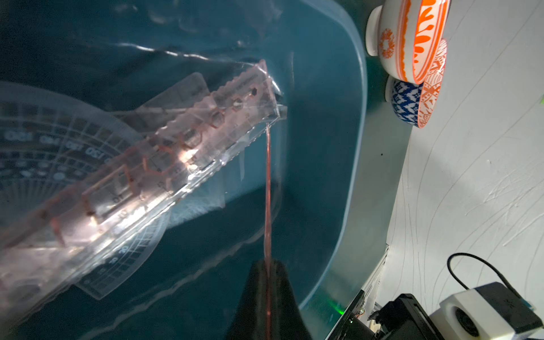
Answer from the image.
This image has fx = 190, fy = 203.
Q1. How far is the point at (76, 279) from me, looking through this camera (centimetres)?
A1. 8.9 centimetres

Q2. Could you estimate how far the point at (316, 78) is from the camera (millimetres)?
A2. 124 millimetres

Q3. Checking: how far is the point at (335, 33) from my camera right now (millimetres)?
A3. 93 millimetres

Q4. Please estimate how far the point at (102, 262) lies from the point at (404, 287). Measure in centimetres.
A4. 88.9 centimetres

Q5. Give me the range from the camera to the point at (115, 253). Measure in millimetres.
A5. 99 millimetres

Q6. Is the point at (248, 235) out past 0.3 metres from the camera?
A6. no

